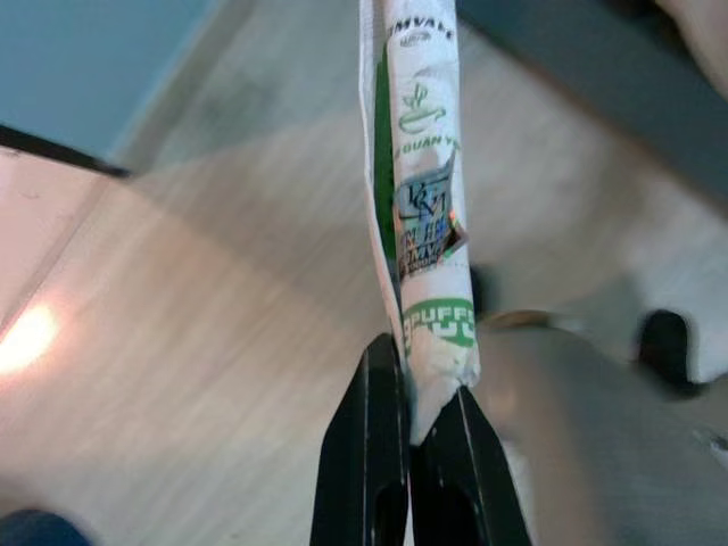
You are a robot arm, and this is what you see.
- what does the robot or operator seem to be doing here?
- It looks like it's picking up or carrying a piece of packaging, maybe to tidy up.
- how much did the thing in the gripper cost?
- Can't tell from the photo.
- Estimate the distance that separates point (242, 36) and the wooden floor near (172, 340). Give it in cm. Roughly is fine. Answer in JSON.
- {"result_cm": 44}
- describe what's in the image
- A black gripper holds a crumpled white and green printed wrapper above a blurry light floor, with some dark and grey shapes in the background.
- Where along the depth axis is the wooden floor near (172, 340), counting from the camera? Give it in cm. Roughly is fine. Answer in JSON.
- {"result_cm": 69}
